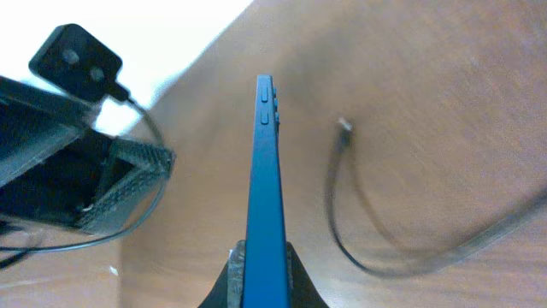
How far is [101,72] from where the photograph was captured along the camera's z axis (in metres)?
0.20

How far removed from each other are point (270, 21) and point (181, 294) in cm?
49.3

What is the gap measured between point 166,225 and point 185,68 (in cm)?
33.8

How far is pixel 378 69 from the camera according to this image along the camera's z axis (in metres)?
0.27

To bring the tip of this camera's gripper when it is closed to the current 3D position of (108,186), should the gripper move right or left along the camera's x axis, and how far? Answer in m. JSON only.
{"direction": "left", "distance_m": 0.111}

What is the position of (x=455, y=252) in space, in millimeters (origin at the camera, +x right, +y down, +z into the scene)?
(139, 75, 206)

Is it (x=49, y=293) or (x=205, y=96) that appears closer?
(x=205, y=96)

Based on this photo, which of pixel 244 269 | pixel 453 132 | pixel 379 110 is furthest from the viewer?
pixel 379 110

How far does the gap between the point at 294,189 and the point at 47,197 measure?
23.3cm

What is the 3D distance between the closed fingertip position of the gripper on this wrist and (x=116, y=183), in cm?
14.2

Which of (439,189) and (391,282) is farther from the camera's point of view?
(391,282)

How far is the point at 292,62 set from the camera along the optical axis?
35.4 cm

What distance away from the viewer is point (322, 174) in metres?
0.30

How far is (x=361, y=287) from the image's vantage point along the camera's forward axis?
257 mm

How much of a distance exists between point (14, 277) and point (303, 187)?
0.77m

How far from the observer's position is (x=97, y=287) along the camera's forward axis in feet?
2.47

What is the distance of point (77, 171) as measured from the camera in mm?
185

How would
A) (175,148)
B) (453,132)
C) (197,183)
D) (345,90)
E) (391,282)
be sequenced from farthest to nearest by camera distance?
(175,148) > (197,183) > (345,90) > (391,282) > (453,132)

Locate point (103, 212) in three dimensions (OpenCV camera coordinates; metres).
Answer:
(-0.109, 0.039, 0.179)

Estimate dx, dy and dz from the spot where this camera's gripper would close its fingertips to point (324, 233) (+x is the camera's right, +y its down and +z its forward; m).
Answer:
(0.057, 0.051, 0.200)

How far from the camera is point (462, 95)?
0.21m

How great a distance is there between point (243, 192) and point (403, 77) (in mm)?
257

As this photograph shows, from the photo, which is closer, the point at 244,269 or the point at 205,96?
the point at 244,269

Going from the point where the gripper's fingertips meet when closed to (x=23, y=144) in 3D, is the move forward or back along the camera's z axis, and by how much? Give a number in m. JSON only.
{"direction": "forward", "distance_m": 0.033}

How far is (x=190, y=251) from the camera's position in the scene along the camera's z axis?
50.3 centimetres

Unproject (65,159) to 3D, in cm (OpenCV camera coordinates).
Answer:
(-13.4, 0.4, 17.9)

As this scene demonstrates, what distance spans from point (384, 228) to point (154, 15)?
465 mm
